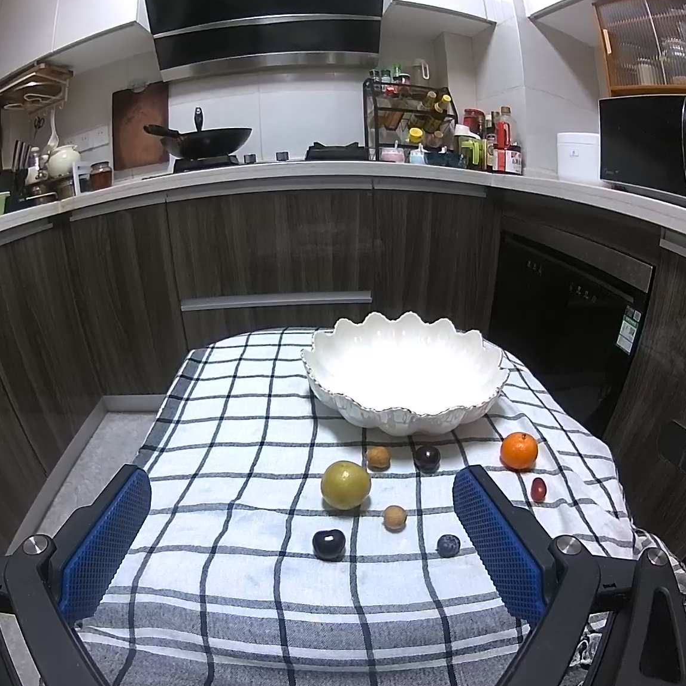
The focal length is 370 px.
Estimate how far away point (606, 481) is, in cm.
29.3
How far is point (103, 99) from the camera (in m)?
1.14
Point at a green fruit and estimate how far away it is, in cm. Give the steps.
Pixel: (347, 483)
Edge pixels: (336, 508), (354, 463)
Apparent size = sqrt((354 - 336)^2 + (508 - 463)^2) = 48 px
Real size ≈ 4.5 cm
Distance from the camera = focal length * real size / apparent size = 370 * 4.5 / 48 = 34.7 cm
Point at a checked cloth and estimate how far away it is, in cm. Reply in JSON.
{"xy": [217, 627], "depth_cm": 22.6}
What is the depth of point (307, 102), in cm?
123.6
